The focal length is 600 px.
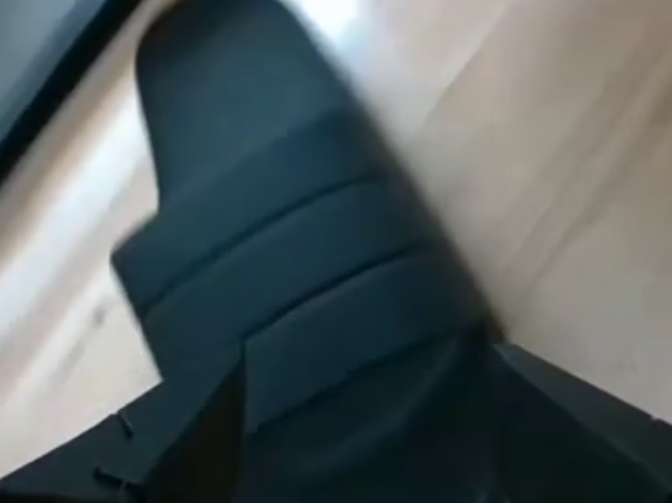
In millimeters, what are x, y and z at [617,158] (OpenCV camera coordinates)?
(90, -30, 195)

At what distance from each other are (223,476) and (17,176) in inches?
11.40

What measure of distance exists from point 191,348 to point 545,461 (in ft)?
0.393

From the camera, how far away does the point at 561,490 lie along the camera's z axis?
0.257 feet

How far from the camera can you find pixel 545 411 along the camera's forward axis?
3.24 inches

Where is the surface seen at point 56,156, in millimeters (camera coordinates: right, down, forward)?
(-149, -51, 315)

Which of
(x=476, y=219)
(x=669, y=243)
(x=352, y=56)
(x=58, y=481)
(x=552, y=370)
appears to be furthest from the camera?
(x=352, y=56)

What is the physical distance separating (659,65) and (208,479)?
196 mm

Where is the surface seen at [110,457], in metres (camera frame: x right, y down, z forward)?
(-0.024, 0.022, 0.063)

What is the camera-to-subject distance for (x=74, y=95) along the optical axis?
32.6 centimetres

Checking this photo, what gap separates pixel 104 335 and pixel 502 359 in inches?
8.15

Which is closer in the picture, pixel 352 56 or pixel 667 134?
pixel 667 134

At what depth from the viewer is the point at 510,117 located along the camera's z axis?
21.6 cm

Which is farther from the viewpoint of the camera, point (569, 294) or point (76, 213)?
point (76, 213)

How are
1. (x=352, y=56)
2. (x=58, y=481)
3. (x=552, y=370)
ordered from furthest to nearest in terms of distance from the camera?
(x=352, y=56), (x=552, y=370), (x=58, y=481)

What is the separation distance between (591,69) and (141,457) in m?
0.202

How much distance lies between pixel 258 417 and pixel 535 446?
0.323ft

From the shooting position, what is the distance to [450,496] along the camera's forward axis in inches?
6.32

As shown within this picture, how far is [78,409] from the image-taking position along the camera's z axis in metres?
0.250

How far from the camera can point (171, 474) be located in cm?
6.6

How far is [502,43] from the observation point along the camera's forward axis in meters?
0.229

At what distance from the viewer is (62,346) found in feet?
0.877
